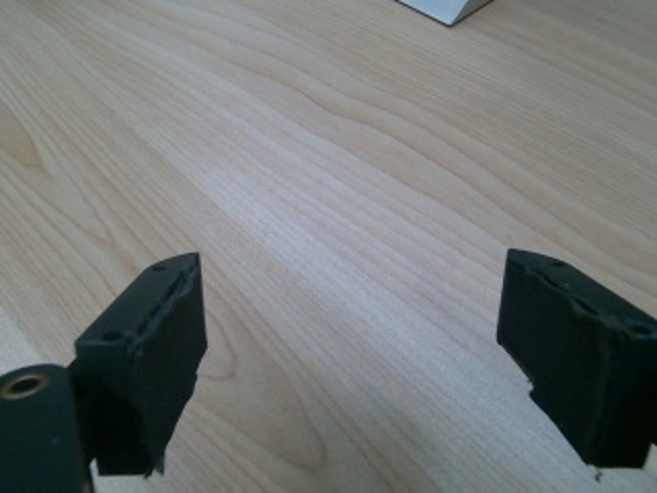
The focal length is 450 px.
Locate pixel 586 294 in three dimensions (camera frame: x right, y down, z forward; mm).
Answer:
(44, 8, 77)

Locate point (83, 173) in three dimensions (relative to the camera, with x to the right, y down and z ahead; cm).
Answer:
(-9.8, -2.9, 17.4)

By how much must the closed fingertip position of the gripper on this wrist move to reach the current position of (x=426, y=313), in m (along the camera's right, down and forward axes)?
(0.027, 0.016, 0.037)

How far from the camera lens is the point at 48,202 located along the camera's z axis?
6.52 inches

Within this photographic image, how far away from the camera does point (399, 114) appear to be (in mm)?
203

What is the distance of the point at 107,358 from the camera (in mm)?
63

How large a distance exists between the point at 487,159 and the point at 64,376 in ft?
0.571

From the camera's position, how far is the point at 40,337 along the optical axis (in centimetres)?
13.7

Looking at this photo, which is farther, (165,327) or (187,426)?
(187,426)

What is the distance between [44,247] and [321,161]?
4.27 inches

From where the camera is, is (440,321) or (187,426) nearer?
(187,426)

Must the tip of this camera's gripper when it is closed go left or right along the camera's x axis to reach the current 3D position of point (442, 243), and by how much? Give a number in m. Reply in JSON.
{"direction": "right", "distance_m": 0.036}

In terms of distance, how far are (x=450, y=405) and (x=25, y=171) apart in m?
0.179

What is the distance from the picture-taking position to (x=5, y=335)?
137 mm

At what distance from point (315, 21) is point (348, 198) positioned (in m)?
0.124

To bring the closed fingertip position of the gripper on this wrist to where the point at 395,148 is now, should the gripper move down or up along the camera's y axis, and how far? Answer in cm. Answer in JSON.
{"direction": "up", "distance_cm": 4.8}

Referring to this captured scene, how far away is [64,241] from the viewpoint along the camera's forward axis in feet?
0.513

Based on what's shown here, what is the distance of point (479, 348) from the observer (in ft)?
0.471

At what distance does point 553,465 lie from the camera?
0.413 ft

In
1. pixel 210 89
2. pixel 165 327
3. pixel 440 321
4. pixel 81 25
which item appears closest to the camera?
pixel 165 327

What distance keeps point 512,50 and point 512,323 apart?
7.61 inches

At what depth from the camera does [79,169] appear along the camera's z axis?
0.175 metres

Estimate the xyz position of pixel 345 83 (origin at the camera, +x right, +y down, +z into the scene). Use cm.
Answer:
(0.8, -7.8, 21.3)

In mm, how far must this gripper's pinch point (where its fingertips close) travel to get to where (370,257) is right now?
48

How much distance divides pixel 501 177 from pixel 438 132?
3.4cm

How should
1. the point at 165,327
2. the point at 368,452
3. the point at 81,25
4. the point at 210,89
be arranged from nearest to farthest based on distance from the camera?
1. the point at 165,327
2. the point at 368,452
3. the point at 210,89
4. the point at 81,25

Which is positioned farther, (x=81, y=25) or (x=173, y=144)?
(x=81, y=25)
